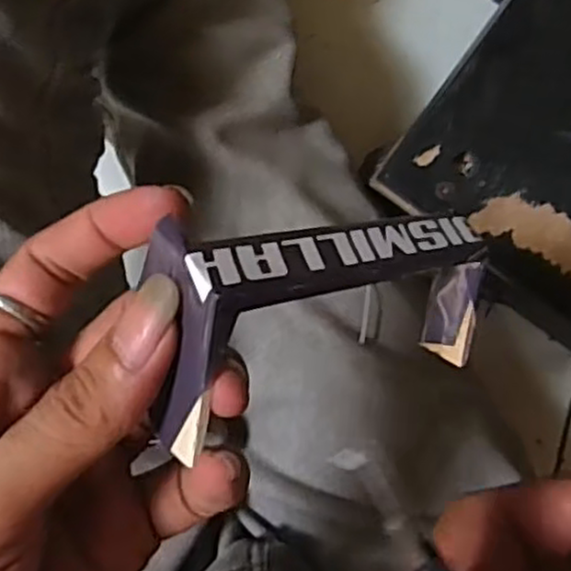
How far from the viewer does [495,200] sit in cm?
37.9

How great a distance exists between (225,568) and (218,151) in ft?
0.655

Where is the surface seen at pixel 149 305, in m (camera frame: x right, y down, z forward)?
(-0.032, 0.004, 0.185)

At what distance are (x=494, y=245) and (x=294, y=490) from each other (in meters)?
0.167

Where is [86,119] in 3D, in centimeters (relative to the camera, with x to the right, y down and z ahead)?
(-9.0, -7.7, 33.7)

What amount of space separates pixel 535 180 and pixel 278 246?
0.235 metres

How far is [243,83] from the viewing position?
375 mm

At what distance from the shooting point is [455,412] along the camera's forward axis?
1.306ft

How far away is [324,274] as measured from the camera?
195 mm

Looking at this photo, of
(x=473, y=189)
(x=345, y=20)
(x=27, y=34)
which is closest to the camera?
(x=27, y=34)

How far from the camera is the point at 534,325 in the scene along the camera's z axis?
523mm

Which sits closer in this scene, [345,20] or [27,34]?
[27,34]

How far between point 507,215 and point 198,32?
18.9cm

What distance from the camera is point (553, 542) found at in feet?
0.668

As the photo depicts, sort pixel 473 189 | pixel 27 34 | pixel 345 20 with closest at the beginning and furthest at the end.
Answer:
pixel 27 34 → pixel 473 189 → pixel 345 20

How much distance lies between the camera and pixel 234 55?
1.234ft

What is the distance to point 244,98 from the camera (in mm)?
371

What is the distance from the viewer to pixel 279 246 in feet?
0.636

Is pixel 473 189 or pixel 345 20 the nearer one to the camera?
pixel 473 189

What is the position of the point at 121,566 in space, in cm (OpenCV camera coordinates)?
(-4.3, 7.5, 21.9)

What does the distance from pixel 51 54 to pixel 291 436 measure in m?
0.223

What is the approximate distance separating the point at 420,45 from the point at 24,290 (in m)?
0.356
